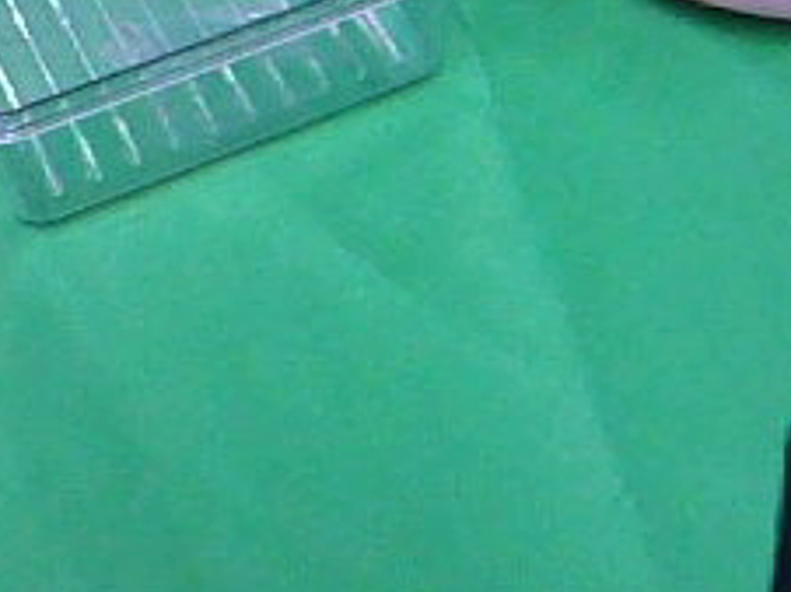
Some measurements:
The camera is 356 millimeters above the work surface.
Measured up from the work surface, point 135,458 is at 0 millimeters.
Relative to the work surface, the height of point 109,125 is 29 millimeters.
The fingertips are 244 millimeters off the work surface.
